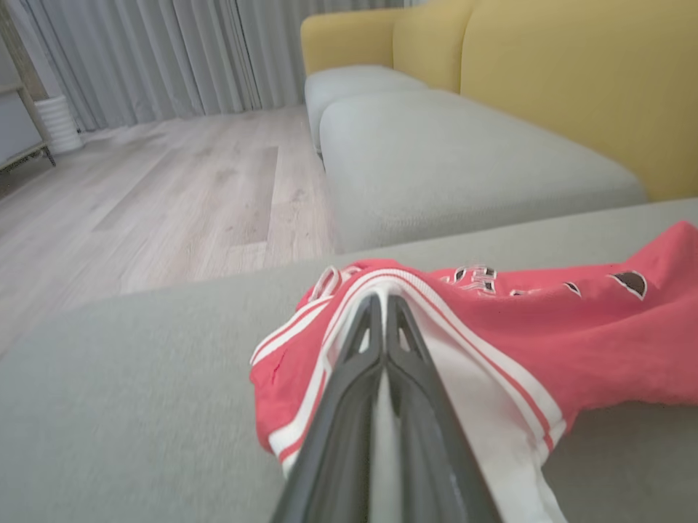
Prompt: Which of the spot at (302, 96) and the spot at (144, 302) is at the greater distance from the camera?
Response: spot at (302, 96)

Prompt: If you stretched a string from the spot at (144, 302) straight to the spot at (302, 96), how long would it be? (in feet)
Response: 11

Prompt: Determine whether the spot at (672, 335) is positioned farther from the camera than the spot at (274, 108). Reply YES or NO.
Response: NO

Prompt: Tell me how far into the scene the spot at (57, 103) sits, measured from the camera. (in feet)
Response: 9

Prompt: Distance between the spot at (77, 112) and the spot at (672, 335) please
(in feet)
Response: 14

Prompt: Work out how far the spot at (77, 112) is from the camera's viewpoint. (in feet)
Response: 11

